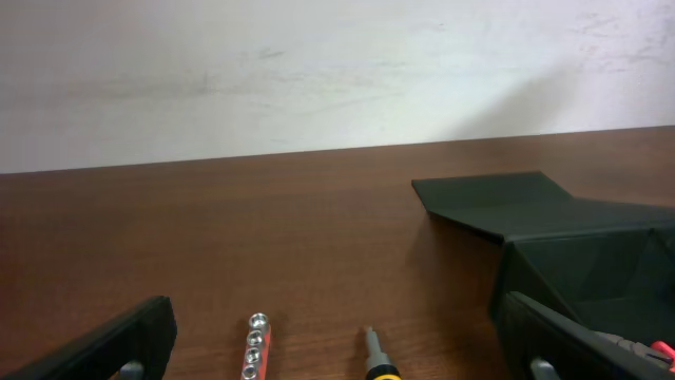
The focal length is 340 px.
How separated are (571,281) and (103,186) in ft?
2.033

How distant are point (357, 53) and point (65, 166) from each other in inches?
21.13

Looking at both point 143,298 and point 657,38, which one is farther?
point 657,38

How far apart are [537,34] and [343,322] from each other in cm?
58.2

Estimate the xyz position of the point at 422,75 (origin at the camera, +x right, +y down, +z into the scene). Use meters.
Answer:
(0.146, -0.201, 0.594)

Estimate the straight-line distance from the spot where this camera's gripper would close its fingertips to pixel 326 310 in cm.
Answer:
23.0

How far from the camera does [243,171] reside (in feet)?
1.859

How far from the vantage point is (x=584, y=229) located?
27.4 cm

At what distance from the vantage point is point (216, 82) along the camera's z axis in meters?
0.561

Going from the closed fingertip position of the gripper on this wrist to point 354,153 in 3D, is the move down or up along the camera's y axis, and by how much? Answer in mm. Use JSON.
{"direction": "up", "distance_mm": 101}

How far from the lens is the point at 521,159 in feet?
1.898

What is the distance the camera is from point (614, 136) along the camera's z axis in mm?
662

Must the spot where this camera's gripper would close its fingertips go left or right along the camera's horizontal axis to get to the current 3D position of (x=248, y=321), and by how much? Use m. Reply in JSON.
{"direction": "left", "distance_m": 0.079}

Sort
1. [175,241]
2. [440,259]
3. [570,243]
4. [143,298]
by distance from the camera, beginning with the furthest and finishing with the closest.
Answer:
[175,241] → [440,259] → [143,298] → [570,243]

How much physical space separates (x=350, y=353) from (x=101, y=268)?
11.26 inches

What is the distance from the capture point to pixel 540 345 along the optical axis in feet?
0.251

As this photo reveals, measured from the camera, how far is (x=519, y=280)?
26.5 centimetres

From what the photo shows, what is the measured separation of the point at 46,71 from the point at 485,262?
67.3 cm

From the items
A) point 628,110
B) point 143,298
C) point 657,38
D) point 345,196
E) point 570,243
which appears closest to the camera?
point 570,243

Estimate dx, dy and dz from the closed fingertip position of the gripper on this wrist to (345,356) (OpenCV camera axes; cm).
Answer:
(0.7, 9.8, 17.6)

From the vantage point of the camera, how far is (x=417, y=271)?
0.354 meters

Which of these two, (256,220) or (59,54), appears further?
(59,54)

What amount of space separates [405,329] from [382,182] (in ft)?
0.872

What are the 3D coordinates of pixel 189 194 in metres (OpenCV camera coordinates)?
(-0.219, 0.005, 0.503)

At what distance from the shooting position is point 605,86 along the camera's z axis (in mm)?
642

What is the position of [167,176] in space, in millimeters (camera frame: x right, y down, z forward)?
(-278, -23, 553)

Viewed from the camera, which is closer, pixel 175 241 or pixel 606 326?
pixel 606 326
